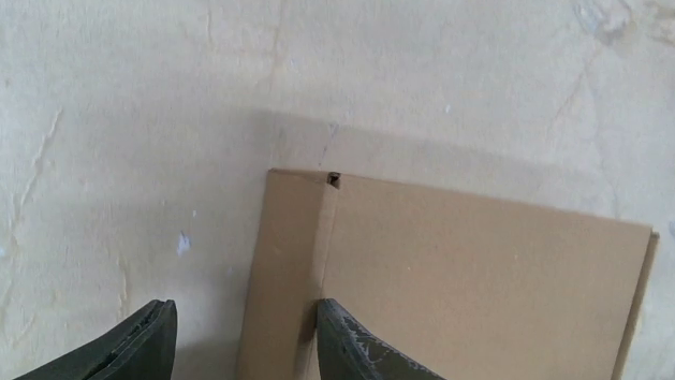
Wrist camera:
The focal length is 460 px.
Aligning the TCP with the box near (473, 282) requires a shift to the right.
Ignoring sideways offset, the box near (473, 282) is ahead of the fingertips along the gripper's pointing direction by 0.9 in.
